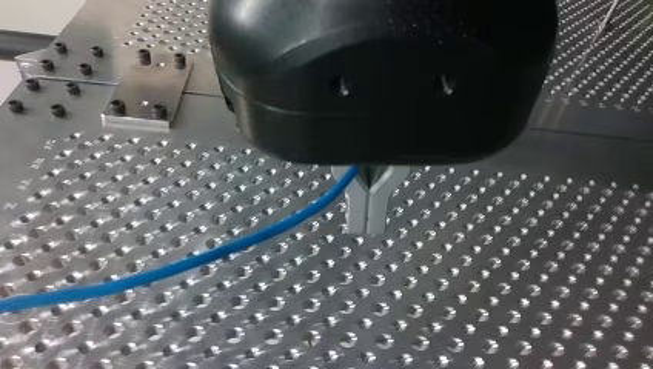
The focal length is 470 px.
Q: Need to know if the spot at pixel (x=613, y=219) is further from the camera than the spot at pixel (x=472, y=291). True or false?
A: true
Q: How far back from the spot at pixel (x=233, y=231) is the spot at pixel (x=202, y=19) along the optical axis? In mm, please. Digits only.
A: 196
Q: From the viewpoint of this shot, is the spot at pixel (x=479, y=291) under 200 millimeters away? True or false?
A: false
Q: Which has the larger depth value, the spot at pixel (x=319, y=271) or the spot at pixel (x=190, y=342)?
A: spot at pixel (x=319, y=271)
